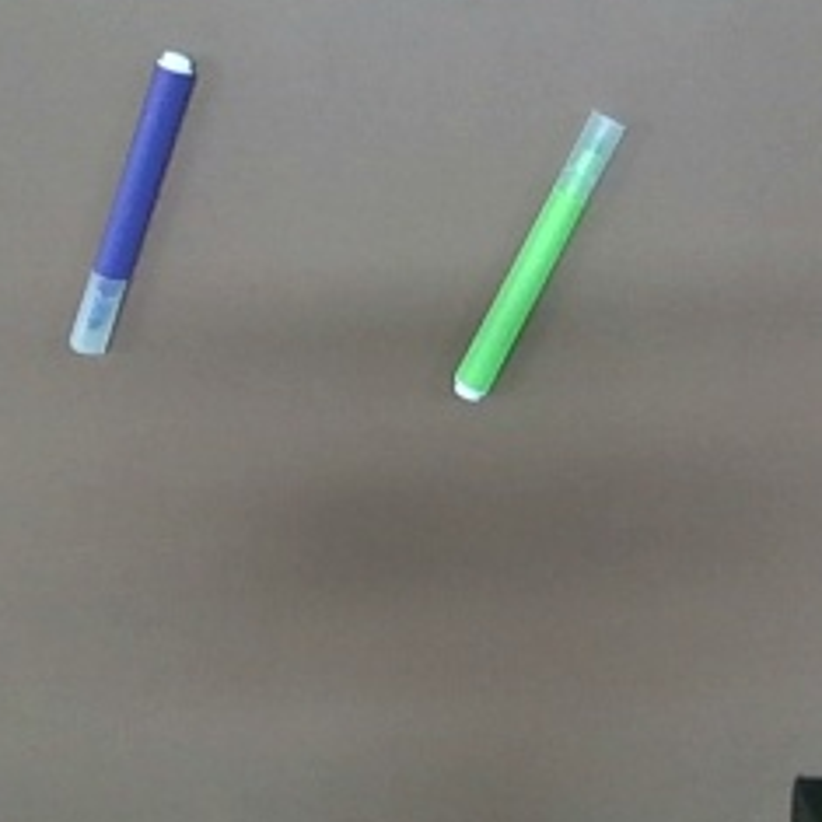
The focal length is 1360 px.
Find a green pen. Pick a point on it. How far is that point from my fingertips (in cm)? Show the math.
Where the fingertips would meet: pixel (394, 811), depth: about 16.4 cm
Green pen: pixel (533, 257), depth: about 55.7 cm
Ahead = object depth - fingertip depth = 55.7 - 16.4 = 39.3 cm
Right of the fingertips: about 3.2 cm
Down from the fingertips: about -7.9 cm
Distance = sqrt(ahead^2 + right^2 + down^2) = sqrt(39.3^2 + 3.2^2 + (-7.9)^2) = 40.2 cm
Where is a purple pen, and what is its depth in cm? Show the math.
Location: (134, 208)
Edge pixels: (86, 356), (181, 52)
Size in pixels = sqrt((181 - 86)^2 + (356 - 52)^2) = 318 px
Real size: about 13.6 cm
Distance from the camera = focal length * real size / size in pixels = 1360 * 13.6 / 318 = 58.2 cm
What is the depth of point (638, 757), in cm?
61.8
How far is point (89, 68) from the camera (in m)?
0.56
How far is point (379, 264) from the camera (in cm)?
57.0
